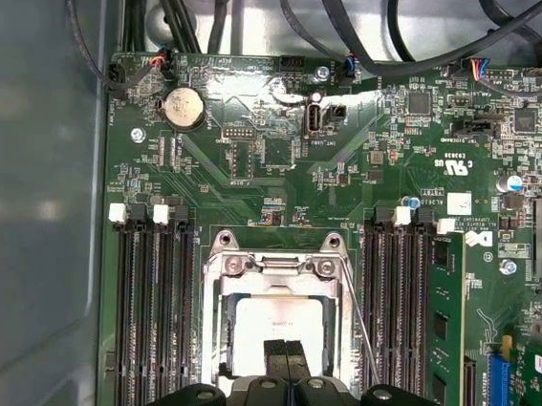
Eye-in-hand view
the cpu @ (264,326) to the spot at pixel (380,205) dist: 8.3 cm
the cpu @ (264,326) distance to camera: 18.6 cm
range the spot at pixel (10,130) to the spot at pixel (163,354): 12.5 cm
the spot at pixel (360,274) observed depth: 19.5 cm
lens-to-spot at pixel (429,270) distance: 19.2 cm
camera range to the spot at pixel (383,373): 19.4 cm
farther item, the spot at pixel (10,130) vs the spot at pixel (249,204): The spot at pixel (249,204)
